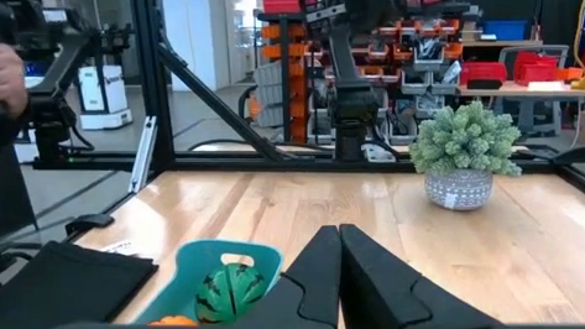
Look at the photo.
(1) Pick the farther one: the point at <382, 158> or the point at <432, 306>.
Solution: The point at <382, 158> is farther.
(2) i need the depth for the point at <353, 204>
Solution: 589mm.
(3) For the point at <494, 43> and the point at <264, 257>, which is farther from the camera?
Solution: The point at <494, 43> sits farther back.
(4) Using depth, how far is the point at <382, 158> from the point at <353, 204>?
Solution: The distance is about 174mm.
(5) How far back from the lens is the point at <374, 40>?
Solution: Depth: 2089mm.
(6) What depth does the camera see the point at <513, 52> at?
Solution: About 2451mm from the camera.
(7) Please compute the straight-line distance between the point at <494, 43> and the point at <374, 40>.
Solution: Around 1686mm, point to point.
